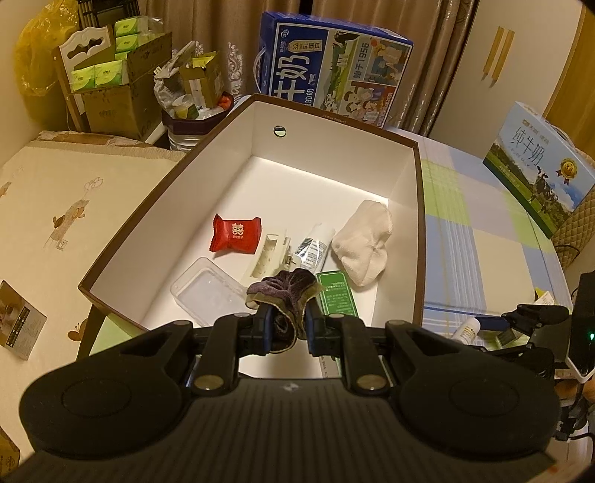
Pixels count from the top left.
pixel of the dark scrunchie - column 283, row 292
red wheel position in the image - can't see any red wheel
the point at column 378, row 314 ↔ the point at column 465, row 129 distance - 1099 mm
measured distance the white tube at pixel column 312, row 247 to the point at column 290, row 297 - 195 mm
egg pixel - no egg in view
